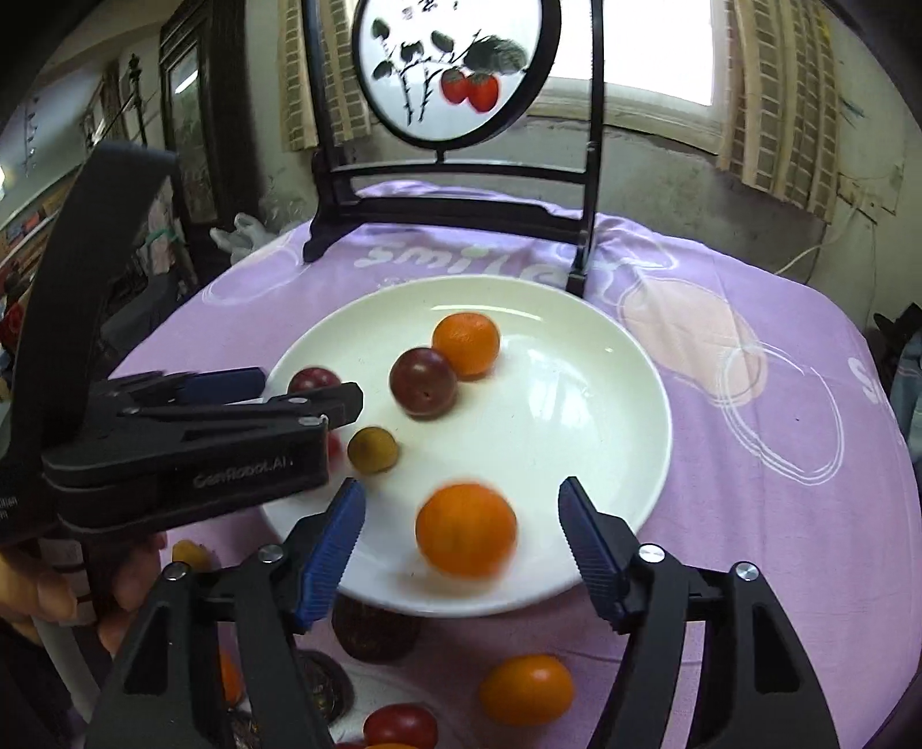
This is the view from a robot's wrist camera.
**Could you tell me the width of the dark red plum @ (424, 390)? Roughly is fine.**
0.04 meters

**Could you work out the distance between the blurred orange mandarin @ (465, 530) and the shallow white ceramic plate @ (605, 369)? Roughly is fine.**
0.15 meters

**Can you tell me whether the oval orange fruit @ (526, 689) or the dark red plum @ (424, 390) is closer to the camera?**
The oval orange fruit

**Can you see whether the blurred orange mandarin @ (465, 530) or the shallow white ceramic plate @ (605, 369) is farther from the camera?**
The shallow white ceramic plate

